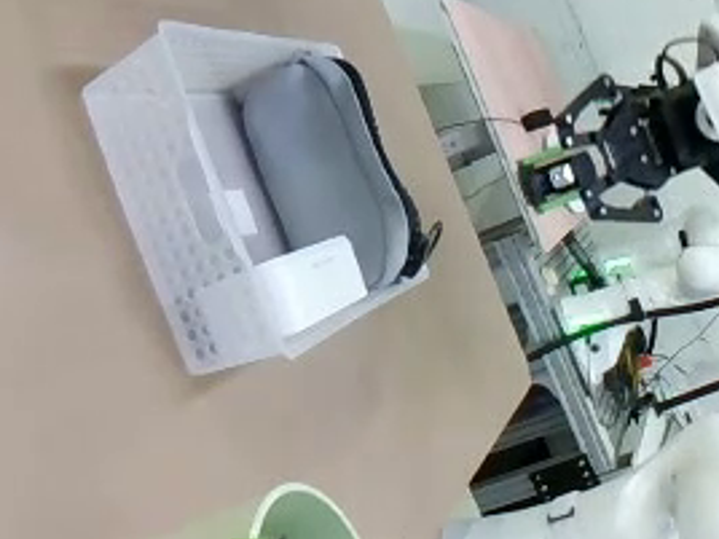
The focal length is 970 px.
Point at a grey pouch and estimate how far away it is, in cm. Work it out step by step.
Pixel: (315, 146)
Edges: (276, 67), (388, 284)
Span in the image = sqrt((388 - 276)^2 + (284 - 67)^2) = 244 px
Real span: about 18.9 cm
Distance = focal length * real span / span in the image = 970 * 18.9 / 244 = 75.1 cm
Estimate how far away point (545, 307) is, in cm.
210.8
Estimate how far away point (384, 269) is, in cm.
73.1
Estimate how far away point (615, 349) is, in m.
2.322
